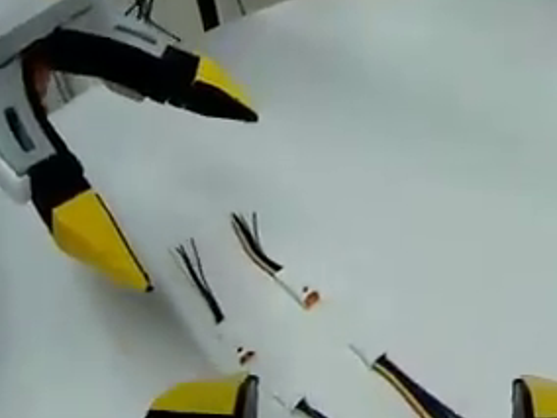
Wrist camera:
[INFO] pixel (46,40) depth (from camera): 18.0 centimeters.
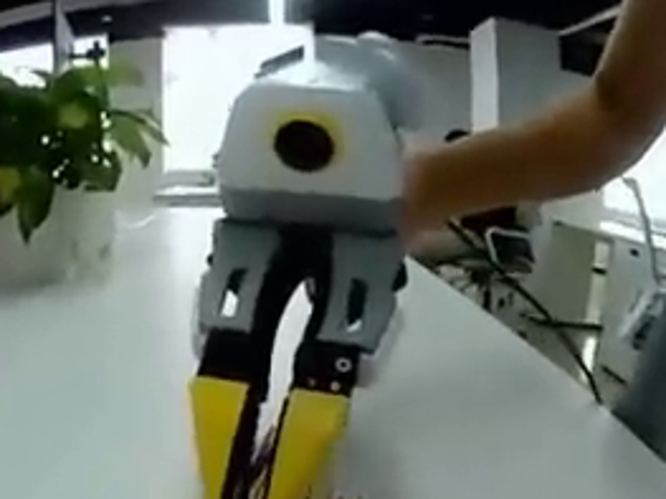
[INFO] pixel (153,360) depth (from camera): 37.1 centimeters.
